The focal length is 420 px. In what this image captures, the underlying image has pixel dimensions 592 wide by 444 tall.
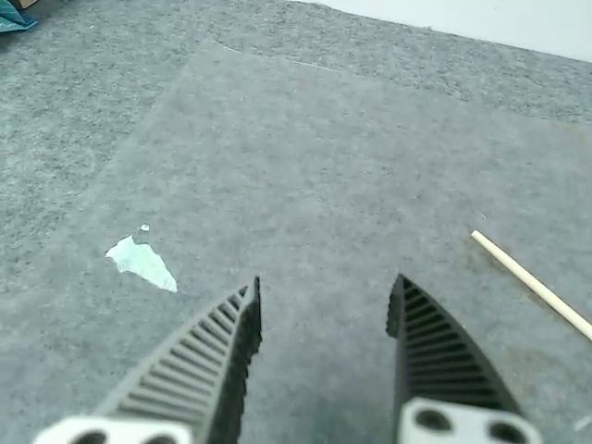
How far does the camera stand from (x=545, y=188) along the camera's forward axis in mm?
284

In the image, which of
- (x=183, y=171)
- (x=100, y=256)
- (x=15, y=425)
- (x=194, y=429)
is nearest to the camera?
(x=194, y=429)

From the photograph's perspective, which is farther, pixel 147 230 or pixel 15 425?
pixel 147 230

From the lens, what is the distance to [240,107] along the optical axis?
30.8 centimetres

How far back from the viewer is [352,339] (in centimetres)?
20.8

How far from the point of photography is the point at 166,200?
0.25 metres

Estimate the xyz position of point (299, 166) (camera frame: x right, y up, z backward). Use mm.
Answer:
(3, 37, -276)

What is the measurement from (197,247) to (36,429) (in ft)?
0.35

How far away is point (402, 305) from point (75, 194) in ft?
0.68

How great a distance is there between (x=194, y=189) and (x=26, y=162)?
0.345 ft

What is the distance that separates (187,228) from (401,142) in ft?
0.53

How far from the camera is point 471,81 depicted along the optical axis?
0.36 meters

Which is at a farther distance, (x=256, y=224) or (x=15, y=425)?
(x=256, y=224)

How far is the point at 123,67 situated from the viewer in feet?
1.07

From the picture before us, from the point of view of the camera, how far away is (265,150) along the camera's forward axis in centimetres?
28.3

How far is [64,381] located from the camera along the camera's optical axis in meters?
0.18

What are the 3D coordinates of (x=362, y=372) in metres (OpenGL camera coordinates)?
(0.032, -0.071, -0.198)

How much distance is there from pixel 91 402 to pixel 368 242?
0.16 meters

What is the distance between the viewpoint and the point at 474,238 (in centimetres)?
25.3

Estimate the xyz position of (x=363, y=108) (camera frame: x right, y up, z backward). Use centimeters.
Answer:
(5.2, 8.7, -32.0)

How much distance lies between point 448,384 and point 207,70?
0.31m

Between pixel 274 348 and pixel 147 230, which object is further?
pixel 147 230

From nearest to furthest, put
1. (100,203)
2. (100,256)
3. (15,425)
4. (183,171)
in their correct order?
(15,425)
(100,256)
(100,203)
(183,171)
